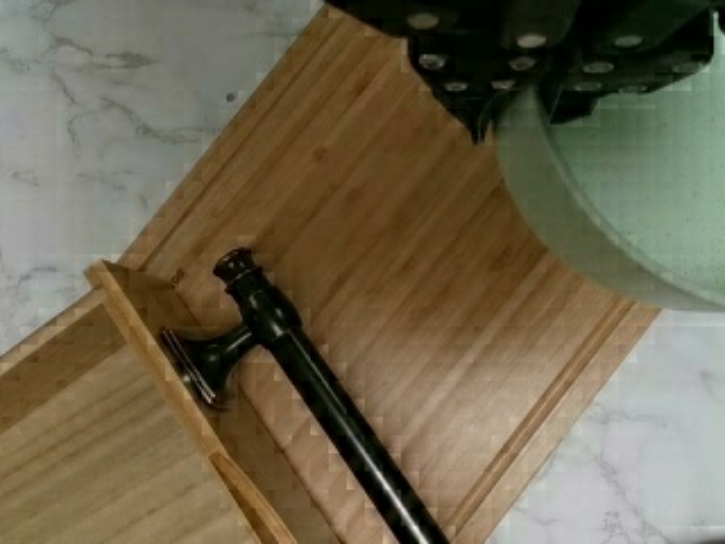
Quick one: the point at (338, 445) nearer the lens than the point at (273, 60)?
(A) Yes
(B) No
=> (A) Yes
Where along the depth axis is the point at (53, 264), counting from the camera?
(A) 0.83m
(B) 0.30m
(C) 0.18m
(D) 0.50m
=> (D) 0.50m
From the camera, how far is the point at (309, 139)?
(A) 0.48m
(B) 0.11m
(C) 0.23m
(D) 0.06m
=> (A) 0.48m
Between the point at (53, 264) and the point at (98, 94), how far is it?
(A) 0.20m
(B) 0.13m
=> (B) 0.13m
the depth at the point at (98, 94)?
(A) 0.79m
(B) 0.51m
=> (B) 0.51m
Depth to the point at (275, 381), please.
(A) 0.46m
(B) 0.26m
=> (A) 0.46m
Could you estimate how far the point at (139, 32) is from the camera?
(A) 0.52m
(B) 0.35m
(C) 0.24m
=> (A) 0.52m
